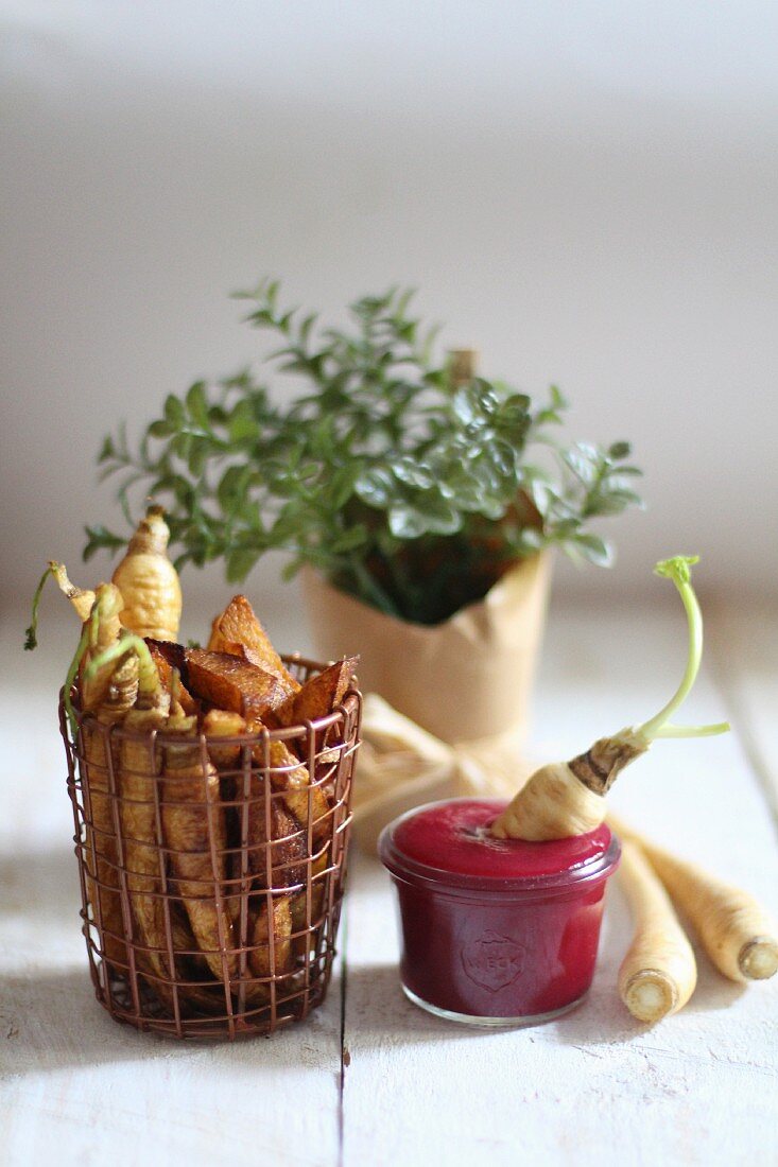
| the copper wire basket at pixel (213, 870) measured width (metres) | 0.091 |
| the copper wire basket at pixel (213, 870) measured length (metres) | 0.132 |
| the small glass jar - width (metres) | 0.091 |
